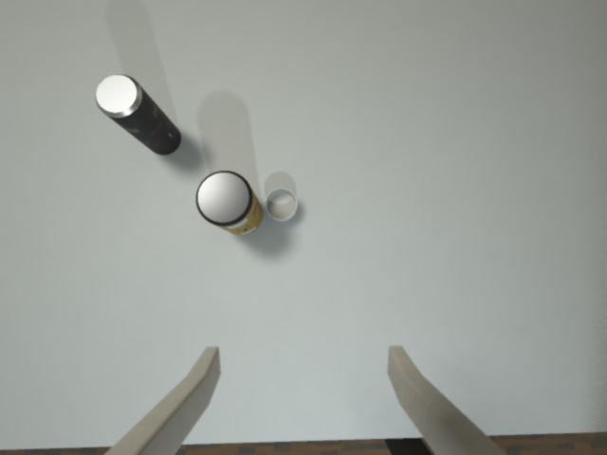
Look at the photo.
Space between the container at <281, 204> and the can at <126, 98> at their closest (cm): 16.2
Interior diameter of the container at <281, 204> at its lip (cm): 4.5
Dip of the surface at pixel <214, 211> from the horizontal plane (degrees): 0
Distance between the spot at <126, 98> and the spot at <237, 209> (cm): 17.9
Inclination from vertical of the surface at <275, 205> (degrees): 90
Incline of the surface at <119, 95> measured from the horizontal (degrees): 0
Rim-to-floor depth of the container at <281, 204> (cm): 2.4
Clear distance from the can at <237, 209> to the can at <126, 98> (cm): 11.0
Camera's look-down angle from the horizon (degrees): 83
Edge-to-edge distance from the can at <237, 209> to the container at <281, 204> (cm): 0.6
